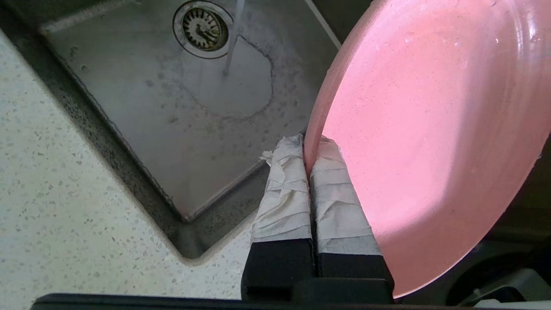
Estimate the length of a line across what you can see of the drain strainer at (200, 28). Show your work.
Actual size ≈ 10.3 cm
Edge pixels: (173, 23), (227, 34)
Size in the image = sqrt((227 - 173)^2 + (34 - 23)^2) = 55 px
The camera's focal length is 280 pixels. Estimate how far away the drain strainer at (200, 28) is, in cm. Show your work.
Distance from the camera = focal length * actual size / size in the image = 280 * 10.3 / 55 = 52.4 cm
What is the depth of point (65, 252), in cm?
22.9
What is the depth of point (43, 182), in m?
0.233
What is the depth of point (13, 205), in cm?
22.3
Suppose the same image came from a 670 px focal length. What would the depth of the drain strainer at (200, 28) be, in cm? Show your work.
Distance from the camera = focal length * actual size / size in the image = 670 * 10.3 / 55 = 125.5 cm
